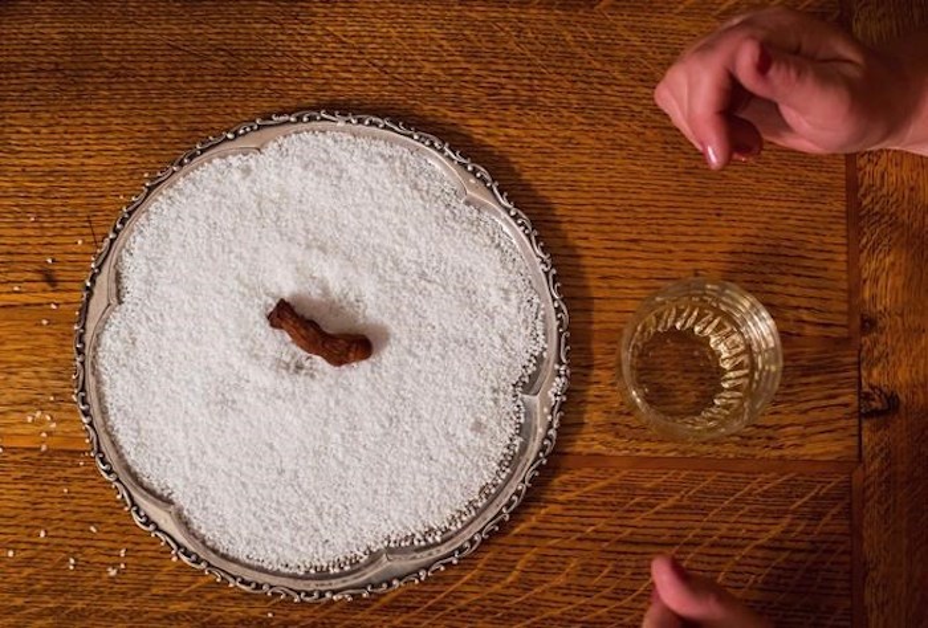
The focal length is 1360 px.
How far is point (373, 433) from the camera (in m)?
0.847
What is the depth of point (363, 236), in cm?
85.4
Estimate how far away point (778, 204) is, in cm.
86.7
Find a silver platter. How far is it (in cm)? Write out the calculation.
Position in the image: (381, 561)
Edges: (90, 441), (564, 310)
Size in pixels = √((564 - 90)² + (441 - 310)²) = 492 px
Actual size ≈ 30.7 cm
Distance from the camera = focal length × actual size / size in pixels = 1360 × 30.7 / 492 = 84.9 cm
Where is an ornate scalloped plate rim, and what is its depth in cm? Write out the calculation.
Position in the image: (548, 410)
Edges: (82, 418), (564, 306)
Size in pixels = √((564 - 82)² + (418 - 306)²) = 495 px
Actual size ≈ 30.8 cm
Distance from the camera = focal length × actual size / size in pixels = 1360 × 30.8 / 495 = 84.6 cm
